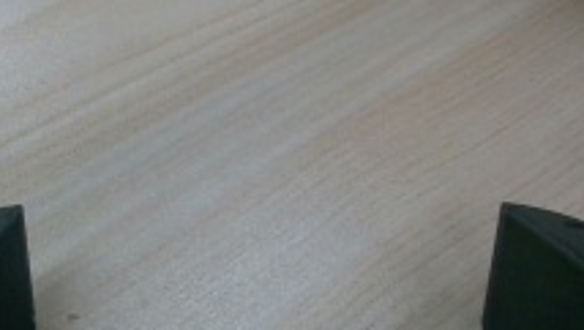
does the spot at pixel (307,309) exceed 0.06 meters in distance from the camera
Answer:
Yep
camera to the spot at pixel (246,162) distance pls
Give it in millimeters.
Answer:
121 millimeters
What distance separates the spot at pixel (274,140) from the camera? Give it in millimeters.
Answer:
125 millimeters
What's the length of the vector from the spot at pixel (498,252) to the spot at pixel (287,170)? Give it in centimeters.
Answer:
4.4 centimeters
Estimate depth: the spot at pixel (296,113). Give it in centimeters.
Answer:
12.9 centimeters
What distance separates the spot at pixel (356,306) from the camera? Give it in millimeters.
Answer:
108 millimeters
